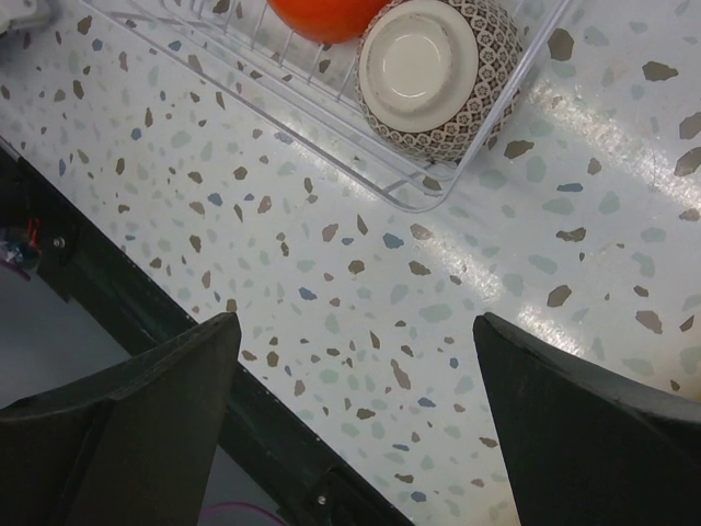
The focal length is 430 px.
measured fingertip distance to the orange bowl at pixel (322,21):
23.9 cm
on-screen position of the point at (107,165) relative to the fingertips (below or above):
Above
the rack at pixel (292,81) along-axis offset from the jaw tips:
28.1 cm
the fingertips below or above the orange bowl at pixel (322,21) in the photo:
Below
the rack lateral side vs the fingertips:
Left
